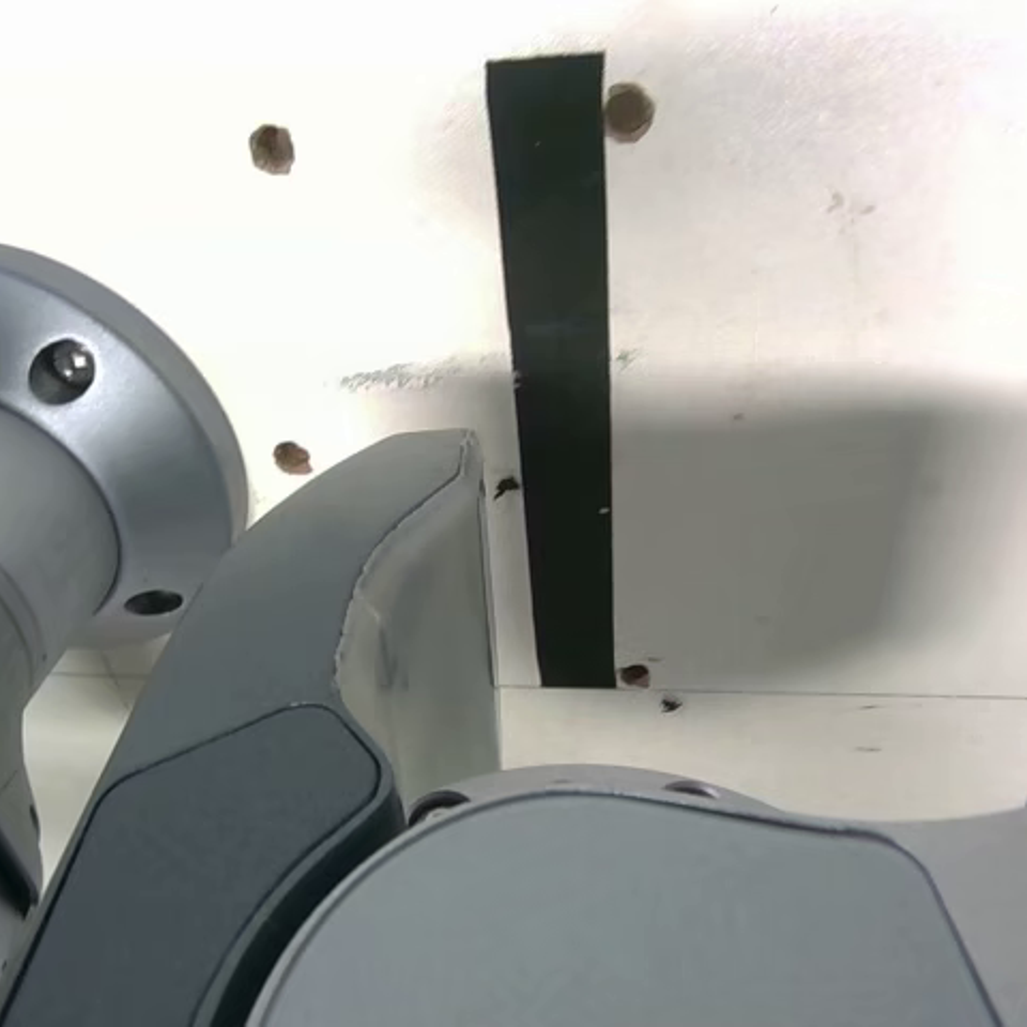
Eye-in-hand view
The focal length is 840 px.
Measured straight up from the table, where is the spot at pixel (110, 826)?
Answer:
4.7 inches
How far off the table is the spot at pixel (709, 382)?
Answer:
0.0 inches
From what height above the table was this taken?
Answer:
6.2 inches
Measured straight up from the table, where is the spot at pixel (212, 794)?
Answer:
4.6 inches
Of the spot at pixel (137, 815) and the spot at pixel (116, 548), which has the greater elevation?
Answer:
The spot at pixel (137, 815)
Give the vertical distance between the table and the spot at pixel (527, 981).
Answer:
5.2 inches
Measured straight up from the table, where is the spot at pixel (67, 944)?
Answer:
5.1 inches
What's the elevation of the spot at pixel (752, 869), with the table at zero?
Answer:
4.9 inches
